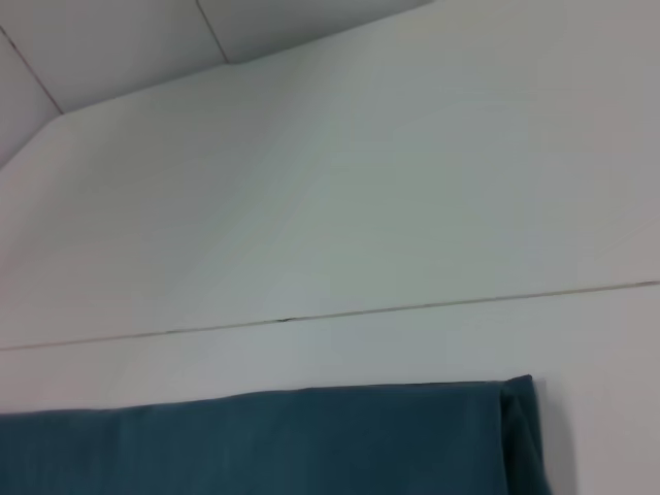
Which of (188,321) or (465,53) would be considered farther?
(465,53)

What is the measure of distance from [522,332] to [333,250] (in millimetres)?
190

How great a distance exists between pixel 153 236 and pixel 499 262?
0.391 metres

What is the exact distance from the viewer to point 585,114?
1.756 ft

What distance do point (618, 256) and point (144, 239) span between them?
0.474 metres

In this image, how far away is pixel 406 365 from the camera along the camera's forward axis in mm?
403

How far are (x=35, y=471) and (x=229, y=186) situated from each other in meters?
0.353

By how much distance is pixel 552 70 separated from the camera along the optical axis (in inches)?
24.11

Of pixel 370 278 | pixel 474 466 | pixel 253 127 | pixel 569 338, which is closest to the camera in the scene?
pixel 474 466

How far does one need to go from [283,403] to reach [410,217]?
0.208 m

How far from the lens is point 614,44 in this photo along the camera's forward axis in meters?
0.603

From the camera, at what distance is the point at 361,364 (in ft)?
1.374

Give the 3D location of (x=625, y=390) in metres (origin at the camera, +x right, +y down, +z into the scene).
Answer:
(0.153, 0.074, 0.333)

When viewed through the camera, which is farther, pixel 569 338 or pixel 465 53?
pixel 465 53

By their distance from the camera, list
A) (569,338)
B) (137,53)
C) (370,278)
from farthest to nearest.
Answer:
(137,53)
(370,278)
(569,338)

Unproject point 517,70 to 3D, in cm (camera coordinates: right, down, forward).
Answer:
(18.4, -18.2, 64.0)

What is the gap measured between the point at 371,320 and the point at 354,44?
548 millimetres

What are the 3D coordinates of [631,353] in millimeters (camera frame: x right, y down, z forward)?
(163, 57, 348)

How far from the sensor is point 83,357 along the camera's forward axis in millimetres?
555

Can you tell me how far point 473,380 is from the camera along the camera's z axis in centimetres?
37.4

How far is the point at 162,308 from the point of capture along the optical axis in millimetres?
563

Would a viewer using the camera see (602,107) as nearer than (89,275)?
Yes

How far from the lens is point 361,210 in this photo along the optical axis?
55.7 cm
